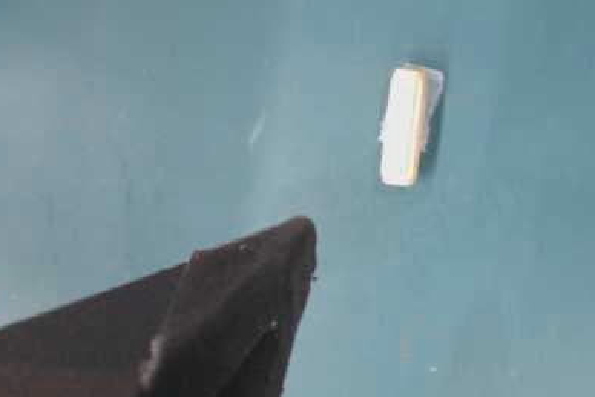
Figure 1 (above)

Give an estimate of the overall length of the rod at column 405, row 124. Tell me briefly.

Probably 2.6 cm.

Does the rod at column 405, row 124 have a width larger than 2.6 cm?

No

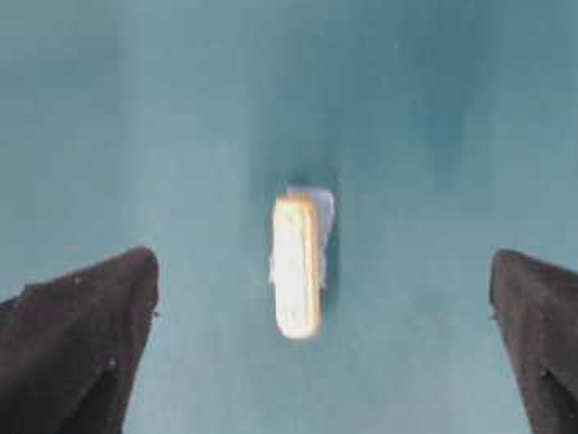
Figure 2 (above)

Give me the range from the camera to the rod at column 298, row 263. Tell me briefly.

18.4 cm or so.

